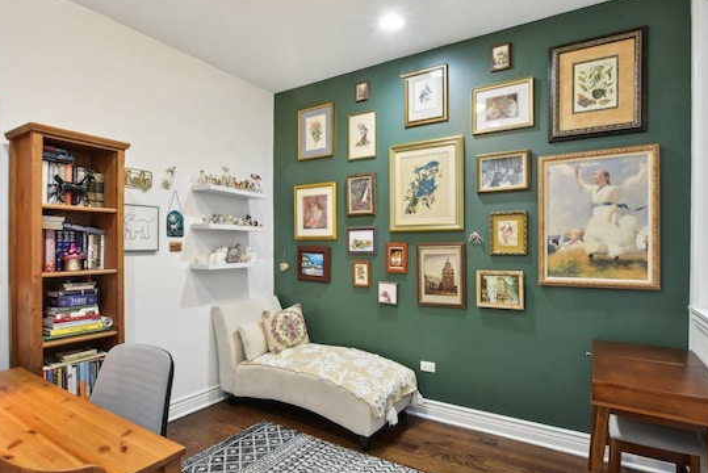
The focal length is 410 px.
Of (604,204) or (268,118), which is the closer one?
(604,204)

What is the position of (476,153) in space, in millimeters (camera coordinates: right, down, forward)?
(894, -612, 3009)

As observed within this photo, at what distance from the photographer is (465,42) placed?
3049 millimetres

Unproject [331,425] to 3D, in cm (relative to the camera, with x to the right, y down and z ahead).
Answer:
(-17, 138, 302)

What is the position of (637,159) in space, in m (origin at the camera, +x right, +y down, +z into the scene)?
(1.69, -0.46, 2.47)

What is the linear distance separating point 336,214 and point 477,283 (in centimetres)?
136

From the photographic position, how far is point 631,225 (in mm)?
2487

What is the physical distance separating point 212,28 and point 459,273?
2.50m

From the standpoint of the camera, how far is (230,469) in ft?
7.97

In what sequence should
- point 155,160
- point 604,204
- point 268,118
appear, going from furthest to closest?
1. point 268,118
2. point 155,160
3. point 604,204

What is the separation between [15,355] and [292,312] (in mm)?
1929

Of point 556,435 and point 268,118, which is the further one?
point 268,118

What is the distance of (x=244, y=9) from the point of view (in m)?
2.61

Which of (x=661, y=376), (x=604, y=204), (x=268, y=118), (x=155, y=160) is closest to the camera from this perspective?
(x=661, y=376)

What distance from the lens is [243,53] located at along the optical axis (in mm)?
3208

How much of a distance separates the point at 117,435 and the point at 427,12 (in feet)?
9.18

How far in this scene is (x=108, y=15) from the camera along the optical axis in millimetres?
2671

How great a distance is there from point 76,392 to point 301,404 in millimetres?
1389

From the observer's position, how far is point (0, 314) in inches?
87.3

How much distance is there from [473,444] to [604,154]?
2.05m

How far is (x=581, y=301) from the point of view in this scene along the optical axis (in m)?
2.65

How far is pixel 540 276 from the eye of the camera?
108 inches

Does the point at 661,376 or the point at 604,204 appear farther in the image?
the point at 604,204
